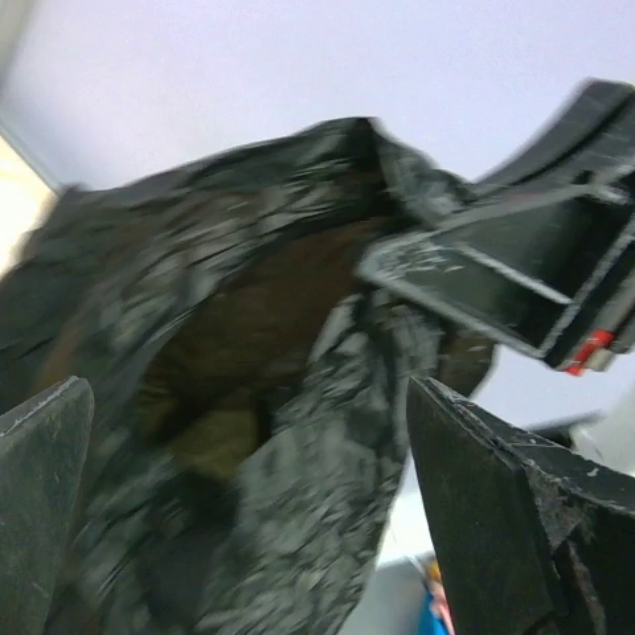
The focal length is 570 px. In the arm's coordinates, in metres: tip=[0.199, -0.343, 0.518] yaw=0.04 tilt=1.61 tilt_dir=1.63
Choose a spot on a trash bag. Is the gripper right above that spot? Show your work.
Trash bag: pixel (181, 294)
Going straight down, the gripper lands: left of the image
Error right in the image ~ -0.012 m (measured in the arm's xy plane; from this camera angle, the point appears right of the landing spot)
Error up in the image ~ 0.047 m
Image right, in the arm's axes = (cos(yaw), sin(yaw)) = (cos(0.04), sin(0.04)) = (0.999, 0.040)
Image up, in the arm's axes = (-sin(yaw), cos(yaw)) = (-0.040, 0.999)
Move = error right * image right + error up * image up = -0.012 * (0.999, 0.040) + 0.047 * (-0.040, 0.999) = (-0.014, 0.046) m
New position = tip + move = (0.199, -0.343) + (-0.014, 0.046) = (0.185, -0.297) m
Distance to move = sqrt((-0.014)**2 + 0.046**2) = 0.048 m
Lined up (within 0.02 m)? 0.048 >= 0.02, so no
